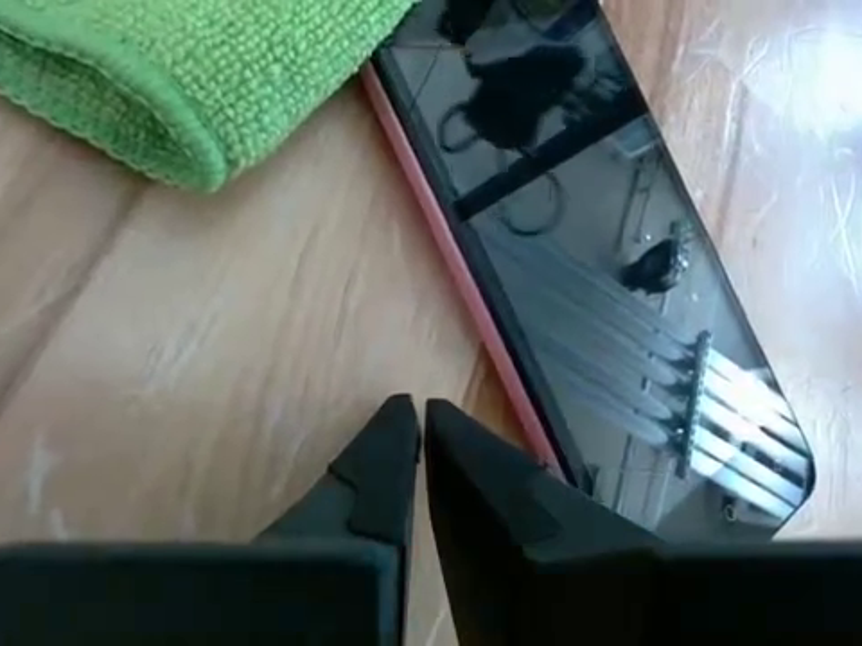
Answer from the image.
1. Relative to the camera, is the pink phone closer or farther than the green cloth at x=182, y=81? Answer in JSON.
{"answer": "farther"}
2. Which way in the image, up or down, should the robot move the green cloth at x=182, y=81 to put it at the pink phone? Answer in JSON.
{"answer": "down"}
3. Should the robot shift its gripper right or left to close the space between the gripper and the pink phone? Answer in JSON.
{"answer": "right"}
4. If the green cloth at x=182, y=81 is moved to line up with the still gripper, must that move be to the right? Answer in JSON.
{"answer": true}
